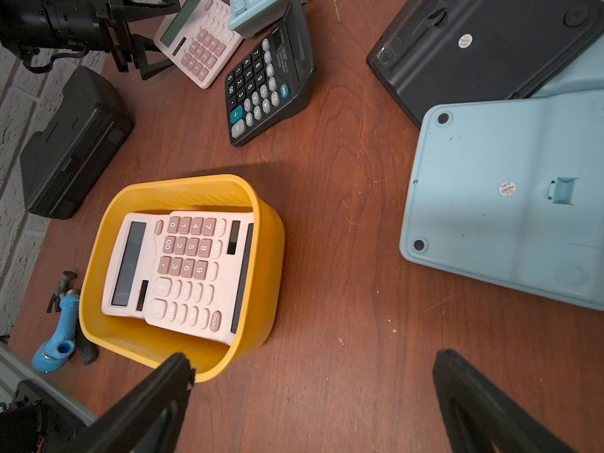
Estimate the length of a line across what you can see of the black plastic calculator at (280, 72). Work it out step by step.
Actual span ≈ 14.0 cm
Opposite edges: (229, 134), (310, 38)
Span in pixels = √((310 - 229)² + (134 - 38)²) = 126 px
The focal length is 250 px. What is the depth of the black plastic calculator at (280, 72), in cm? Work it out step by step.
Distance = focal length · actual span / span in pixels = 250 · 14.0 / 126 = 27.8 cm
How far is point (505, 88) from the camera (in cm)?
18.2
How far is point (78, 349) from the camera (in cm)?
35.6
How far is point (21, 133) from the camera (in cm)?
55.2
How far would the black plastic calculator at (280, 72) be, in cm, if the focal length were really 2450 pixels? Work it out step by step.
Distance = focal length · actual span / span in pixels = 2450 · 14.0 / 126 = 272.2 cm
